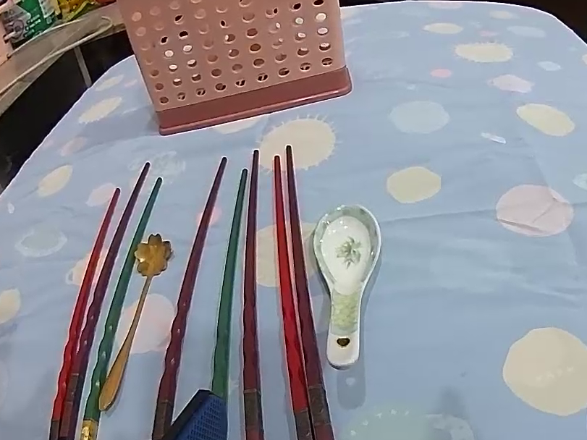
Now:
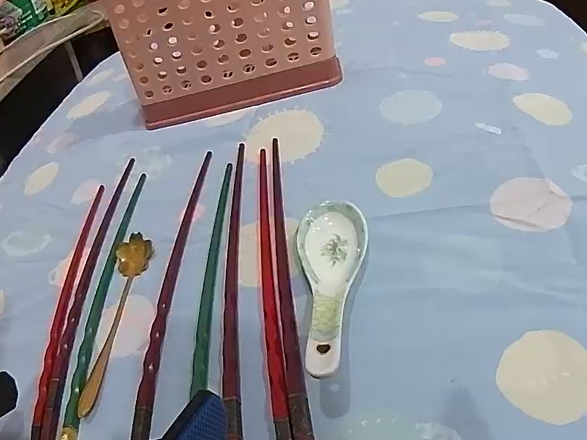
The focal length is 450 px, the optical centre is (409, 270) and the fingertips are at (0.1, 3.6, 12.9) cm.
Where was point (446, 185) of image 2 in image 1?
[454, 192]
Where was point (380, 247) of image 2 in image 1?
[392, 250]
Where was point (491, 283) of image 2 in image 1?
[497, 283]
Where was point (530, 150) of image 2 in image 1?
[534, 159]
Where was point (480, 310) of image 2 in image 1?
[487, 309]
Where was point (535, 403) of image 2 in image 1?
[541, 396]
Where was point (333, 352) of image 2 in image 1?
[352, 345]
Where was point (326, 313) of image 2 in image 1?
[344, 310]
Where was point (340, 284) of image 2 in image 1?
[355, 284]
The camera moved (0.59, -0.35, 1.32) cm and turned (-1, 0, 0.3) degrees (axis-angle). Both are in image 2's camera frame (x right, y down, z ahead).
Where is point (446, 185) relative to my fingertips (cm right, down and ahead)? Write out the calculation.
In image 1: (454, 192)
Lens distortion: small
Corrected for the turn = (454, 192) rotated by (1, 0, -0.3) degrees = (454, 184)
Shift in x = 454 − 446 = 8 px, too small to triangulate
Depth by eye ≈ 26.8 cm
Right of the camera = (x − centre x) × depth / focal length = (446 − 409) × 26.8 / 450 = 2.2 cm
Down from the camera = (y − centre y) × depth / focal length = (185 − 270) × 26.8 / 450 = -5.1 cm
Offset = (right, down, depth) − fingertips = (2.2, -5.1, 26.8) − (0.1, 3.6, 12.9) = (2.1, -8.7, 13.9) cm
Is that point where the fingertips would close? no
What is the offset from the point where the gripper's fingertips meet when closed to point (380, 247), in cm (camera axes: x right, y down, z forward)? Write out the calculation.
In image 1: (392, 250)
Lens distortion: small
Corrected for the turn = (392, 250) rotated by (1, 0, -0.3) degrees = (392, 242)
Shift in x = 392 − 380 = 12 px
Pixels from centre = 392 − 409 = -17 px
Depth = (focal length × move right − pixels from centre × move ahead) / shift = (450 × 0.59 − (-17) × 1.32) / 12 = (265.5 − (-22.44)) / 12 = 287.94 / 12 = 24.0 cm
Right of the camera = (x − centre x) × depth / focal length = (380 − 409) × 24.0 / 450 = -1.5 cm
Down from the camera = (y − centre y) × depth / focal length = (247 − 270) × 24.0 / 450 = -1.2 cm
Offset = (right, down, depth) − fingertips = (-1.5, -1.2, 24.0) − (0.1, 3.6, 12.9) = (-1.6, -4.8, 11.1) cm
Is that point where the fingertips would close? no
